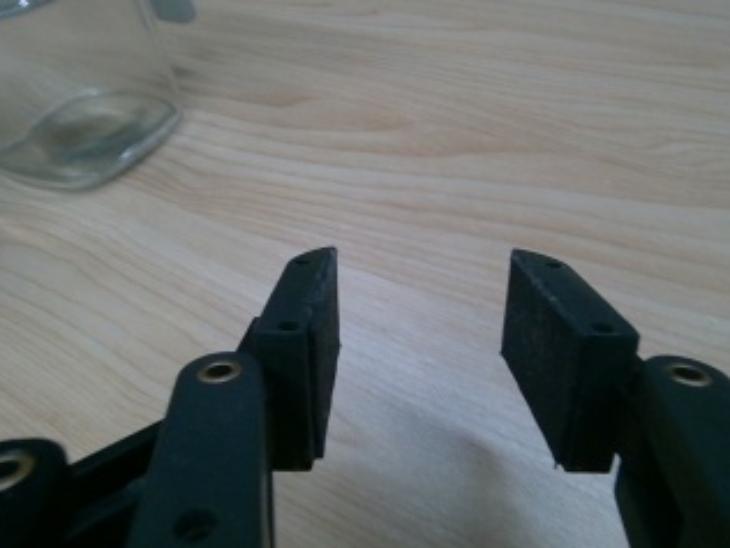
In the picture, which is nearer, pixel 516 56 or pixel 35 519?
pixel 35 519

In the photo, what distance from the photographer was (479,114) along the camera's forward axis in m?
0.214

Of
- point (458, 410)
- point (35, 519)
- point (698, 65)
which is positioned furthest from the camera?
point (698, 65)

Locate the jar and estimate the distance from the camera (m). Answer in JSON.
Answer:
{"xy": [45, 100], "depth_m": 0.202}

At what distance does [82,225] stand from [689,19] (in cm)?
30.8

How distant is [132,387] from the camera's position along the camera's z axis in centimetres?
14.2

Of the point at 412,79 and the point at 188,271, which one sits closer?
the point at 188,271

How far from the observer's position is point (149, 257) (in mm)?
174

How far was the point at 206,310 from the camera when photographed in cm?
15.7

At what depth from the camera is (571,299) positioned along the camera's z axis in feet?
0.266

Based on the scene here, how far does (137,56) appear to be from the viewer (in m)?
0.217

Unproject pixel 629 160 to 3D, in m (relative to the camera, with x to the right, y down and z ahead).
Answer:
(0.102, -0.043, 0.188)

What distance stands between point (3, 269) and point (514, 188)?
0.596ft

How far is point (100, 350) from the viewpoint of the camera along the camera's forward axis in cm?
15.1

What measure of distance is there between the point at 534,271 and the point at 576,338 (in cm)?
2.2

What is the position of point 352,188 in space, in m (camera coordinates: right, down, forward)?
(-0.005, -0.032, 0.189)

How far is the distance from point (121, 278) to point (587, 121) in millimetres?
190

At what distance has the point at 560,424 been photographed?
78 mm
